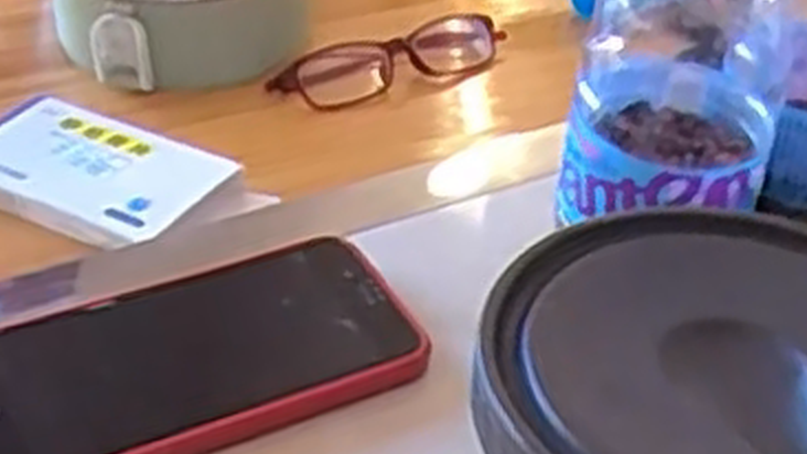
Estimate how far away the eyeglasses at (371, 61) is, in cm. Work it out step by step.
Edges: (268, 91), (503, 32)
Actual span ≈ 13.3 cm
Apparent span = √((503 - 268)² + (91 - 32)²) = 242 px
Focal length ≈ 1230 px
Distance = focal length · actual span / apparent span = 1230 · 13.3 / 242 = 67.6 cm
